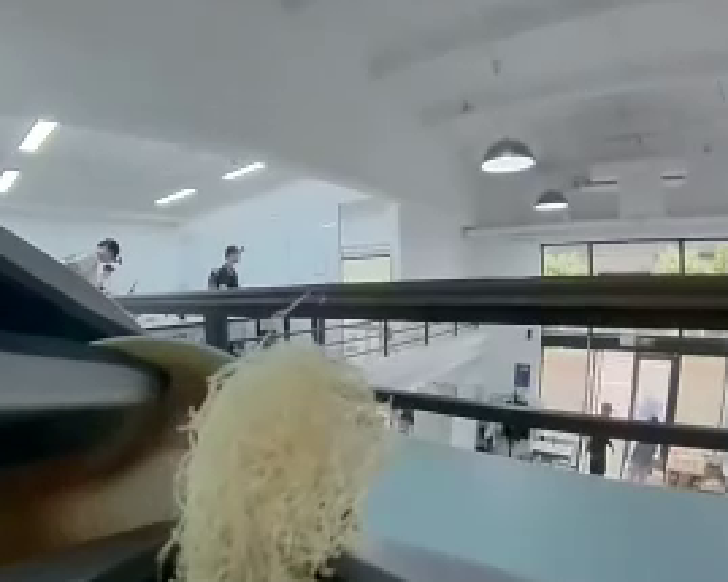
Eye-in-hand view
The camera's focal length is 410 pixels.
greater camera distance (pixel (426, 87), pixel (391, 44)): pixel (426, 87)
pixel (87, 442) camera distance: 0.09 metres
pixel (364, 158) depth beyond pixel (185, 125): 1.80 metres
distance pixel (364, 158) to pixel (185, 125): 2.28 metres
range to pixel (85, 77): 2.17 metres
